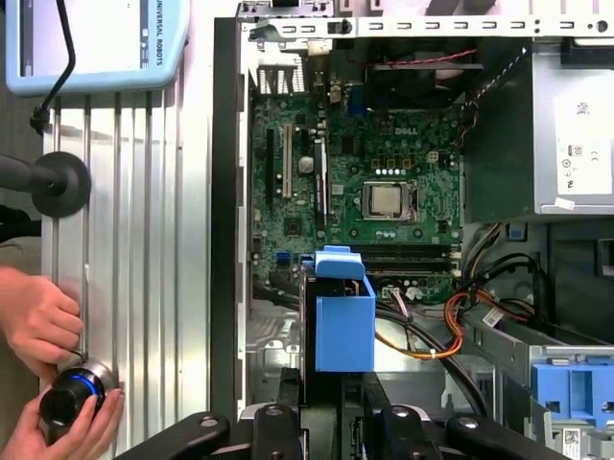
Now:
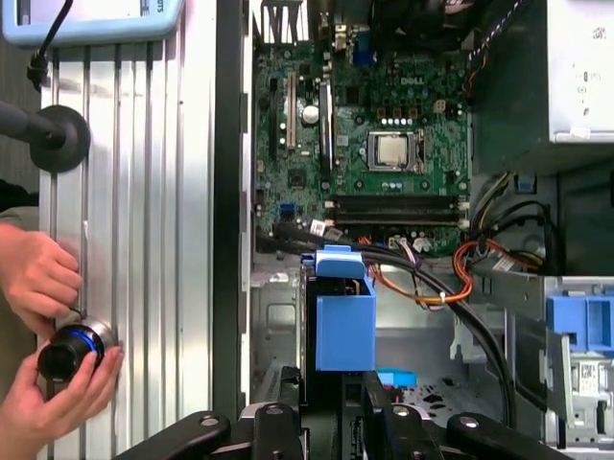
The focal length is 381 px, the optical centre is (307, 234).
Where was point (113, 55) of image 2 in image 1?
[113, 102]
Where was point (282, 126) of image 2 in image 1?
[278, 175]
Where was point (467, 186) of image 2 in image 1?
[459, 234]
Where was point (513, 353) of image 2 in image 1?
[501, 409]
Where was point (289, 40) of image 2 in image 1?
[285, 91]
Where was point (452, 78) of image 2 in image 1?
[445, 128]
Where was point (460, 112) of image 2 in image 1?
[452, 163]
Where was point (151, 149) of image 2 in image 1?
[150, 194]
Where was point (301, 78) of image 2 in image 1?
[297, 128]
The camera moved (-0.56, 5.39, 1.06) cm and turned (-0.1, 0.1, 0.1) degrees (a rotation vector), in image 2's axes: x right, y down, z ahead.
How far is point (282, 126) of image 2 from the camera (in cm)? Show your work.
Match in image 1: (278, 175)
Lens distortion: small
Without the rotation = (278, 175) rotated by (0.1, -0.1, -0.1) degrees = (277, 174)
Parallax in y = 174 - 126 = 48 px
Pixels from centre = 174 - 234 = -60 px
Depth = (focal length * move down - pixels from centre * move ahead) / parallax = (381 * 5.39 - (-60) * 1.06) / 48 = (2053.59 - (-63.6)) / 48 = 2117.19 / 48 = 44.1 cm
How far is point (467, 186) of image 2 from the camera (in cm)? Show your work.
Match in image 1: (459, 234)
Lens distortion: small
Without the rotation = (459, 234) rotated by (0.1, -0.1, -0.1) degrees = (458, 233)
Parallax in y = 233 - 186 = 47 px
Pixels from centre = 233 - 234 = -1 px
Depth = (focal length * move down - pixels from centre * move ahead) / parallax = (381 * 5.39 - (-1) * 1.06) / 47 = (2053.59 - (-1.06)) / 47 = 2054.65 / 47 = 43.7 cm
